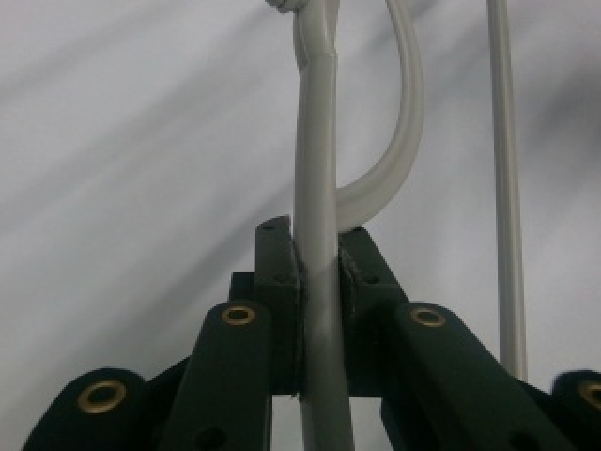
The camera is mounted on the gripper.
Input: How far off is pixel (320, 160) from whoever took this picture (inches)?
Output: 3.9 in
Input: What is the depth value of pixel (348, 34) (inches)?
Output: 10.1 in
Input: Which one is deeper in the image, pixel (352, 301) or pixel (485, 181)?
Output: pixel (485, 181)
Input: Would you say pixel (515, 173) or pixel (100, 230) is farther from the camera?
Output: pixel (515, 173)
